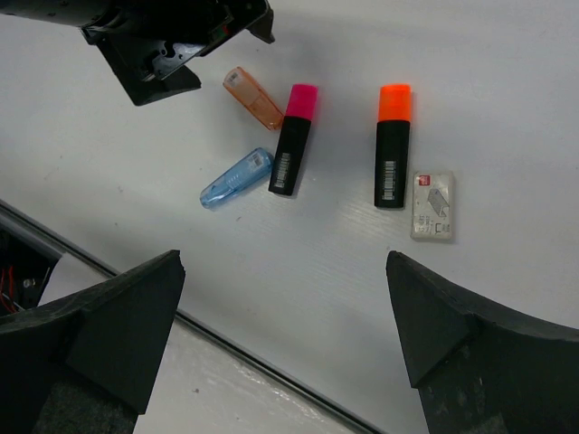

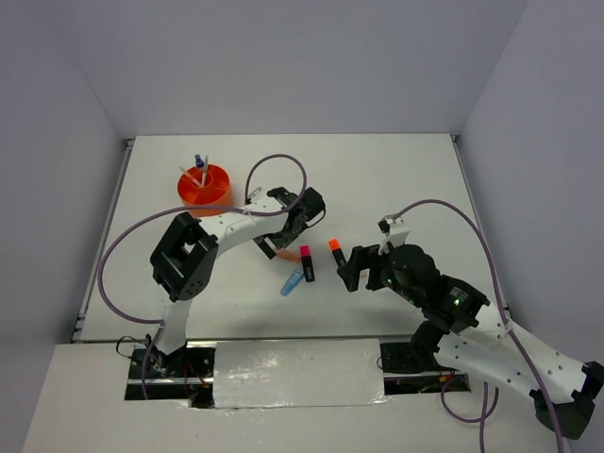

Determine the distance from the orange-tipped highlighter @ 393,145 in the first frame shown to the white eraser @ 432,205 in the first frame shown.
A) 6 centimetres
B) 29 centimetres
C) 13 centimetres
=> A) 6 centimetres
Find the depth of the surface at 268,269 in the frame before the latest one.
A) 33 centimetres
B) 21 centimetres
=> A) 33 centimetres
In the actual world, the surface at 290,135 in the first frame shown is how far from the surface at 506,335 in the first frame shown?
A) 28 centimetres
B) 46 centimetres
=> A) 28 centimetres
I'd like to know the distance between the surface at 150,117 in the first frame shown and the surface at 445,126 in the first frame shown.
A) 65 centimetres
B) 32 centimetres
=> B) 32 centimetres
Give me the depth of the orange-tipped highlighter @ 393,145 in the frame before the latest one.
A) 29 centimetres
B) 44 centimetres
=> A) 29 centimetres
